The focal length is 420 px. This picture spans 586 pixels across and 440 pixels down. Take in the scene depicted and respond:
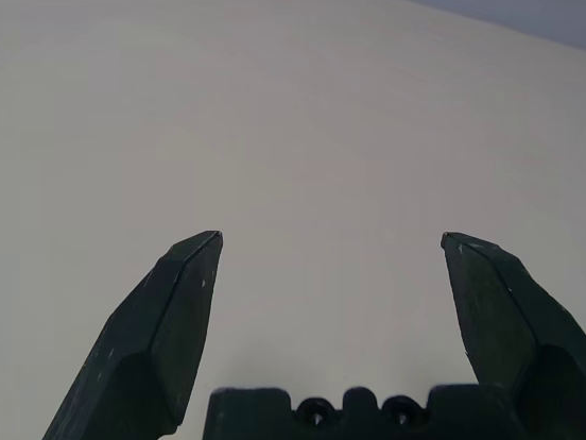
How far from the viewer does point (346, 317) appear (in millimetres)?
237

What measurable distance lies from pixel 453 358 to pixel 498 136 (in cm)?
30.0

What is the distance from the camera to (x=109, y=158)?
0.302 m

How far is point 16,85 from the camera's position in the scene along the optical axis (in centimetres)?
35.6

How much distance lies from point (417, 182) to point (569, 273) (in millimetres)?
133

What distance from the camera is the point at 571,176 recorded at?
41.1cm

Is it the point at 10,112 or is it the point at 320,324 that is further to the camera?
the point at 10,112

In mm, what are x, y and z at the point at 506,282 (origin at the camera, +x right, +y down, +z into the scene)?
(47, 14, 93)

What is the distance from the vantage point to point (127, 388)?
0.076 m

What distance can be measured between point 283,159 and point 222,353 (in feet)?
0.629

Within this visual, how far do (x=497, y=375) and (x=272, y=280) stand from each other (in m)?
0.164

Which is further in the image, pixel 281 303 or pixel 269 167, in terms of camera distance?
pixel 269 167

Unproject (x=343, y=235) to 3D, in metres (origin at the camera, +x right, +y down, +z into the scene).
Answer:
(0.035, 0.010, 0.292)

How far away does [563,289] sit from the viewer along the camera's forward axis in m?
0.297

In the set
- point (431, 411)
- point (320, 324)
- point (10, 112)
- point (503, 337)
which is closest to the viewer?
point (431, 411)

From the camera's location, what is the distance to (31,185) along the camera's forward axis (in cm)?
26.3

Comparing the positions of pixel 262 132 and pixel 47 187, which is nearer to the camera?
pixel 47 187

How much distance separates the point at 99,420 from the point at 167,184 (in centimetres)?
23.8

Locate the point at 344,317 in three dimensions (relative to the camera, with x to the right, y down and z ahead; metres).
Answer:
(0.029, 0.054, 0.236)

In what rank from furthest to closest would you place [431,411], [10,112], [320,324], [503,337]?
[10,112] → [320,324] → [503,337] → [431,411]

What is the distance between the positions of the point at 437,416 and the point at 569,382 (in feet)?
0.108

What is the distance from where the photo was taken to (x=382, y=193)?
13.53 inches

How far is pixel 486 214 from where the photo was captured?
35.4 centimetres
